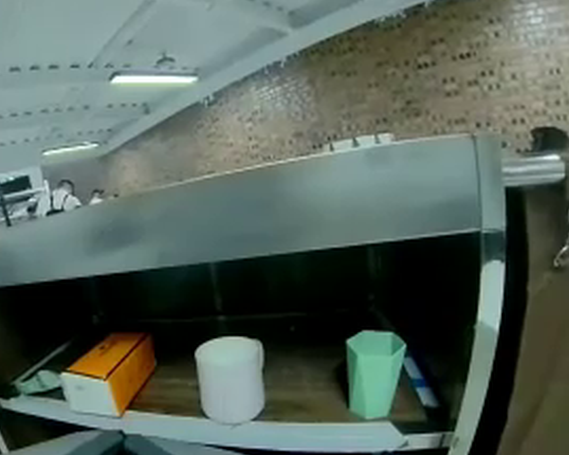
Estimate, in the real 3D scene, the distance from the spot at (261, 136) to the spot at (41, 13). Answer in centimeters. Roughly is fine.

280 centimeters.

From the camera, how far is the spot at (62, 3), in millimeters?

1927 millimeters.

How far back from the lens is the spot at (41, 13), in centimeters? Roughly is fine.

190 centimeters.

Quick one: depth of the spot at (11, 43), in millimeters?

2021 millimeters.

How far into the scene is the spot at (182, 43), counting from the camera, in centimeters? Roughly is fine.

343 centimeters.

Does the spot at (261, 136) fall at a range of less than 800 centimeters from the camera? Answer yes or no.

Yes.

